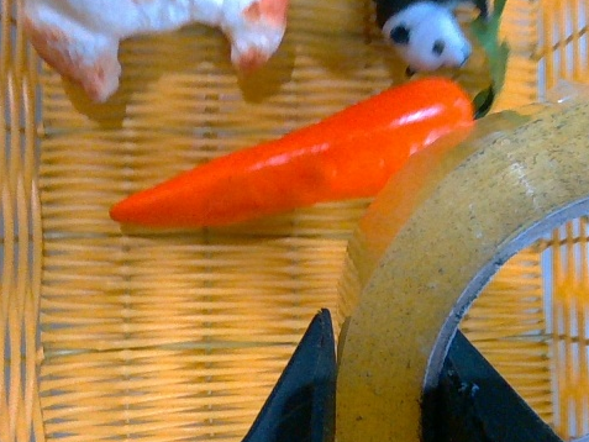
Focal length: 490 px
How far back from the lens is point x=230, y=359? Approximately 20.4 cm.
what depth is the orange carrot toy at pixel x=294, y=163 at About 18.4 cm.
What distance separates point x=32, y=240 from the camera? 20.0 cm or so.
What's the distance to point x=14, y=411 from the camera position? Close to 18.7 cm.
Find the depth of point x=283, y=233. I'd say 21.0 cm.
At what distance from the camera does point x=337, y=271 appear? I'd say 21.1 cm.
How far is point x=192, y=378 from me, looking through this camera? Roughly 20.3 cm from the viewpoint.
